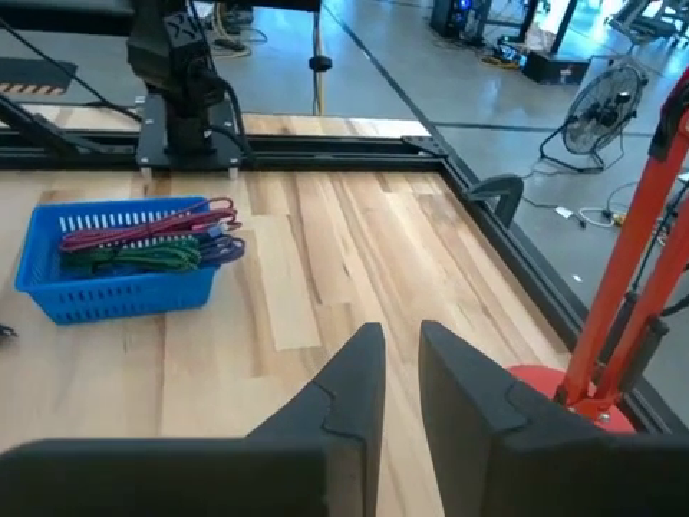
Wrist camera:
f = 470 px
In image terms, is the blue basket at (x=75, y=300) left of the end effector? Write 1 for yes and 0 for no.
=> 1
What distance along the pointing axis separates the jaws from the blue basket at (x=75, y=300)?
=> 24.2 centimetres.
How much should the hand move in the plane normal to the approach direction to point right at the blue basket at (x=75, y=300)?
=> Left by 24.3 centimetres and down by 10.6 centimetres.
